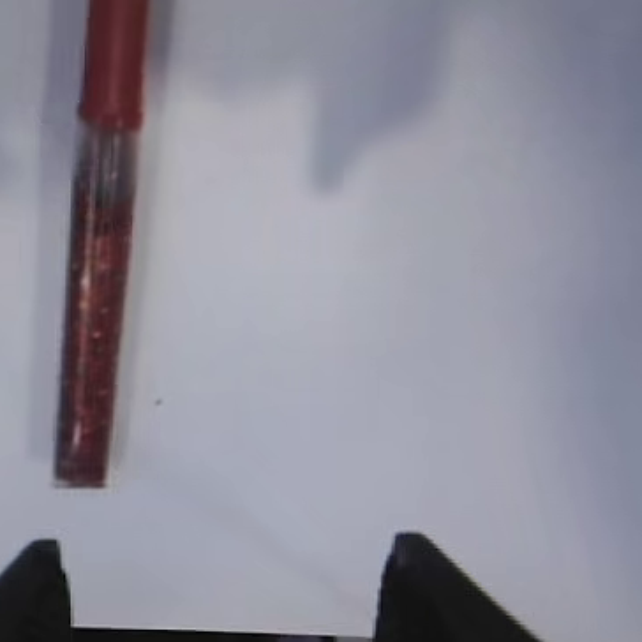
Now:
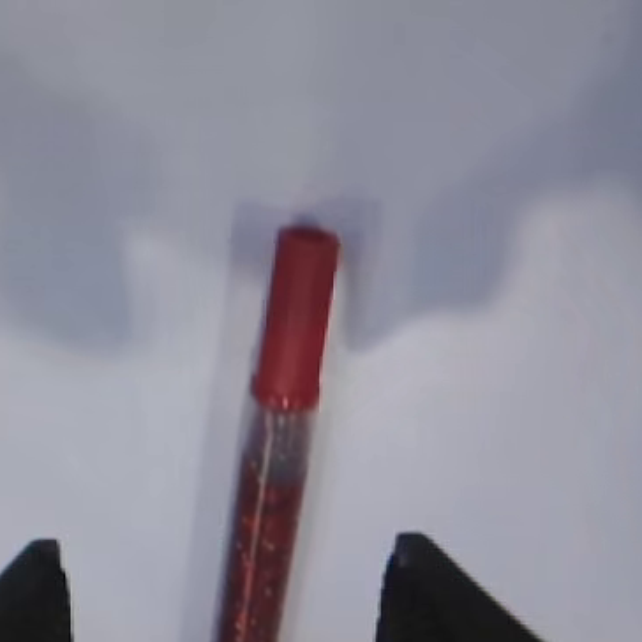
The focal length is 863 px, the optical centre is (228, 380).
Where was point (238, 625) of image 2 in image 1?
[80, 345]
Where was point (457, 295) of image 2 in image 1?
[262, 25]
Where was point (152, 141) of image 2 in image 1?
out of view
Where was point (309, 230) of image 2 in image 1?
out of view
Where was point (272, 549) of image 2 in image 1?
[106, 269]
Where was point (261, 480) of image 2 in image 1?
[90, 200]
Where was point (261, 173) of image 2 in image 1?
out of view
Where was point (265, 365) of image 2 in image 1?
[89, 84]
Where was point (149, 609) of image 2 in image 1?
[2, 344]
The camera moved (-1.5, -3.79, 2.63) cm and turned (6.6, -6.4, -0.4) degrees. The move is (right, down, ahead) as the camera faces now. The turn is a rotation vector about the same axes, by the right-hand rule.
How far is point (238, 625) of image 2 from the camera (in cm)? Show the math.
In image 1: (80, 345)
Lens distortion: small
Without the rotation = (80, 345) rotated by (-6.6, 6.4, 0.4) degrees = (178, 444)
Disparity in y = 444 - 625 = -181 px
Pixels from centre = 444 - 380 = 64 px
Depth = (focal length * move down - pixels from centre * move ahead) / disparity = (863 * (-3.79) - 64 * 2.63) / (-181) = (-3270.77 - 168.32) / (-181) = -3439.09 / (-181) = 19.0 cm
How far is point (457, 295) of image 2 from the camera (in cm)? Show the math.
In image 1: (262, 25)
Lens distortion: small
Without the rotation = (262, 25) rotated by (-6.6, 6.4, 0.4) degrees = (358, 134)
Disparity in y = 134 - 295 = -161 px
Pixels from centre = 134 - 380 = -246 px
Depth = (focal length * move down - pixels from centre * move ahead) / disparity = (863 * (-3.79) - (-246) * 2.63) / (-161) = (-3270.77 - (-646.98)) / (-161) = -2623.79 / (-161) = 16.3 cm
